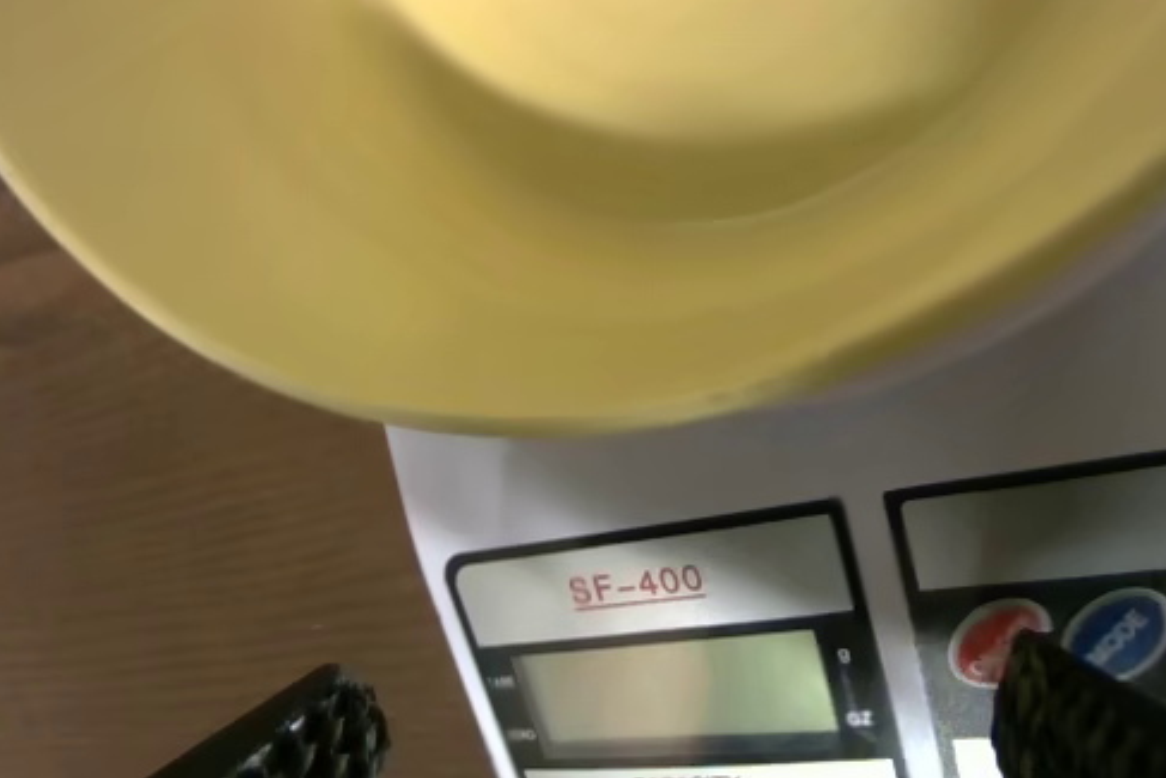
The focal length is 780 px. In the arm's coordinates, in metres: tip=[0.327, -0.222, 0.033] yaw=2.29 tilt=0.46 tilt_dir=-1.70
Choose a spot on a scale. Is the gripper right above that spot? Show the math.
Scale: at (626, 482)
Spot straight below the gripper: (725, 634)
Gap right in the image ≈ -0.015 m
Gap up in the image ≈ 0.024 m
Image right, in the arm's axes = (cos(yaw), sin(yaw)) = (cos(2.29), sin(2.29)) = (-0.659, 0.752)
Image up, in the arm's axes = (-sin(yaw), cos(yaw)) = (-0.752, -0.659)
Move = gap right × image right + gap up × image up = -0.015 × (-0.659, 0.752) + 0.024 × (-0.752, -0.659) = (-0.008, -0.027) m
Goal = tip + move = (0.327, -0.222) + (-0.008, -0.027) = (0.319, -0.249) m
Distance to move = √((-0.008)² + (-0.027)²) = 0.028 m
Lined up (within 0.02 m)? 0.028 ≥ 0.02, so no
